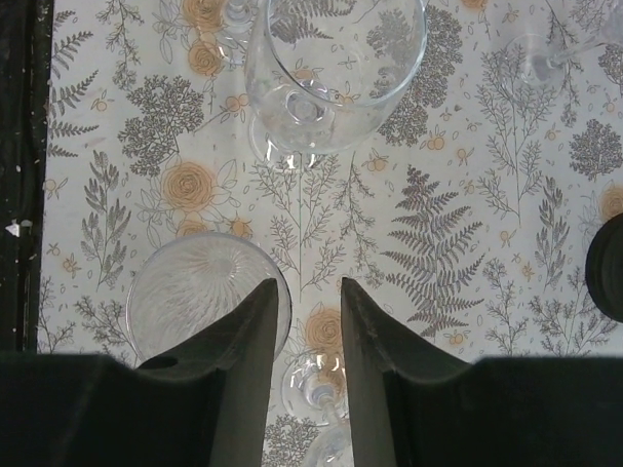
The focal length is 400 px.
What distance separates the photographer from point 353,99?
1.152 feet

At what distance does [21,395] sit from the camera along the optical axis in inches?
1.24

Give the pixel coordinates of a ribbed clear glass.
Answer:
(194, 293)

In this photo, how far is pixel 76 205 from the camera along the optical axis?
0.316 m

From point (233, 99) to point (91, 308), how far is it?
20.5 cm

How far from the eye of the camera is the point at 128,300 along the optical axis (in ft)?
1.045

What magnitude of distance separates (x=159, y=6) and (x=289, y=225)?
205mm

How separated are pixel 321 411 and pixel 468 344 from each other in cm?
15.0

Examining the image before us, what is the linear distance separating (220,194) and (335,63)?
0.150 m

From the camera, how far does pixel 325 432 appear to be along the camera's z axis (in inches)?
14.04

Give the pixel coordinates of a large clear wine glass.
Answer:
(333,72)

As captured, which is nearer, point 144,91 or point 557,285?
point 144,91

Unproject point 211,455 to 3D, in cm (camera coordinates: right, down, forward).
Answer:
(-1.5, 3.4, 6.2)

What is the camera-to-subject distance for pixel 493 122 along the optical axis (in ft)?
1.227

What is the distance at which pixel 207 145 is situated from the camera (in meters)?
0.331

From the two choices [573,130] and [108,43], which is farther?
[573,130]

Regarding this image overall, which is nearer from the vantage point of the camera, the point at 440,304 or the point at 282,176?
the point at 282,176

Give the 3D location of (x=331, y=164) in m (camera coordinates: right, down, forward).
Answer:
(0.017, -0.059, 0.349)

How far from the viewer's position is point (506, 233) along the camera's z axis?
0.380m
